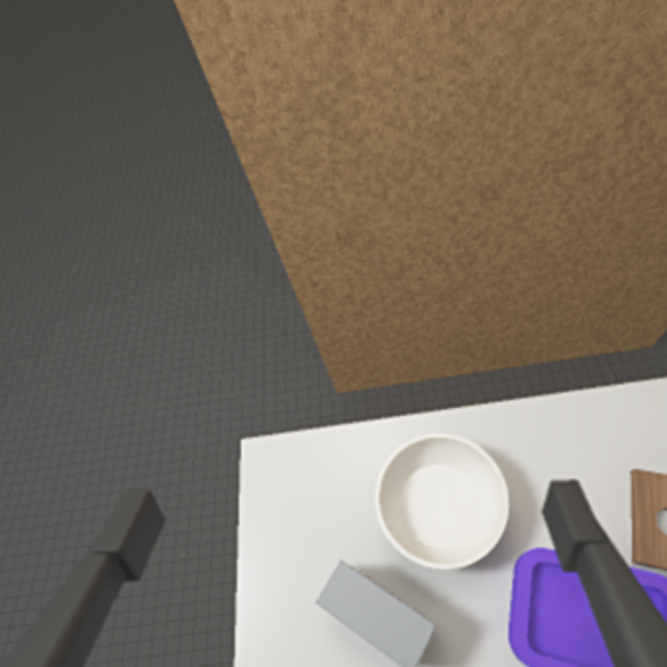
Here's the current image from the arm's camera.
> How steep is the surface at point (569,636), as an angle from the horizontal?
~0 deg
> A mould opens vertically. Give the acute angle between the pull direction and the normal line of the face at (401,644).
~0 deg
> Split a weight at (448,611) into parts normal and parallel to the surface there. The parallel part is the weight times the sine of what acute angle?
~0 deg
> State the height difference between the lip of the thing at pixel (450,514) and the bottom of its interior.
~0.027 meters
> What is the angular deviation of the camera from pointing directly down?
~34 deg
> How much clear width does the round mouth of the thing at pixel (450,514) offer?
~0.083 meters
